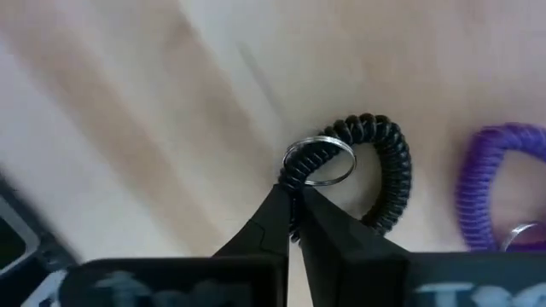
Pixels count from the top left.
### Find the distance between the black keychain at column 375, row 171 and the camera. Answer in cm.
10.2

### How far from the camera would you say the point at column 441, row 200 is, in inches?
3.9

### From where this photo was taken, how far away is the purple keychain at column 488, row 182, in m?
0.088

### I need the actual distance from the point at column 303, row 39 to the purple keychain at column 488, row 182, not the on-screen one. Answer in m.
0.075

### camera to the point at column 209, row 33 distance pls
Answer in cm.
9.7

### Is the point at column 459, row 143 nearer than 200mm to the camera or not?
yes

